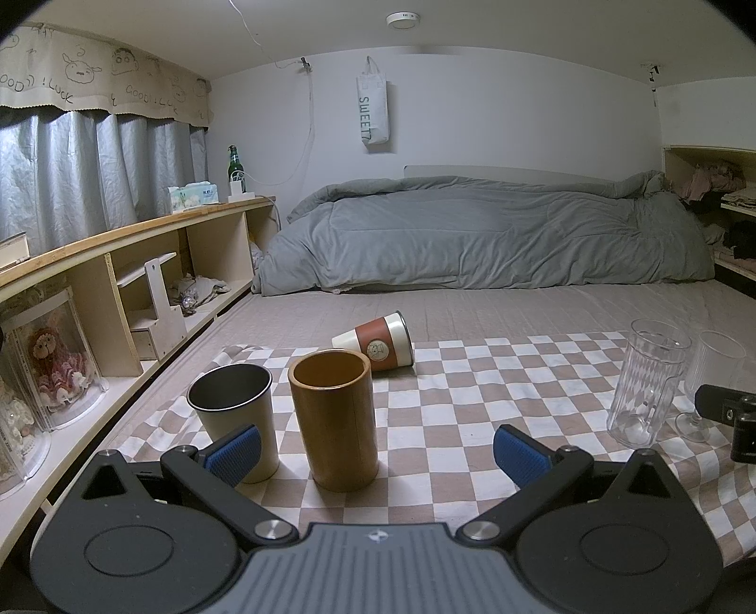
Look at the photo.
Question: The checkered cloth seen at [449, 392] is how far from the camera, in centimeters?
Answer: approximately 44.9 cm

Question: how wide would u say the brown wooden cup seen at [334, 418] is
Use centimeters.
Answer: approximately 6.5 cm

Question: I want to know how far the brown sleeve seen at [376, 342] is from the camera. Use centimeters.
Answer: approximately 47.8 cm

